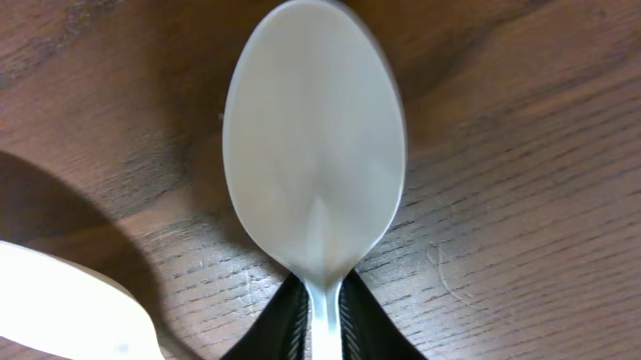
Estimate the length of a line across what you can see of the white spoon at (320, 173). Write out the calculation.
Real size ≈ 4.3 cm
Edge pixels: (225, 173), (405, 173)
Size in pixels = 405 − 225 = 180 px
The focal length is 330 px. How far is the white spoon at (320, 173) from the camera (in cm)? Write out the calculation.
Depth = focal length × real size ÷ size in pixels = 330 × 4.3 ÷ 180 = 7.9 cm
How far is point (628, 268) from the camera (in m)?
0.093
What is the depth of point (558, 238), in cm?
8.8
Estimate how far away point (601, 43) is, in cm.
6.7
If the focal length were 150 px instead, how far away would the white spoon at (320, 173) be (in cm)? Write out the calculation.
Depth = focal length × real size ÷ size in pixels = 150 × 4.3 ÷ 180 = 3.6 cm
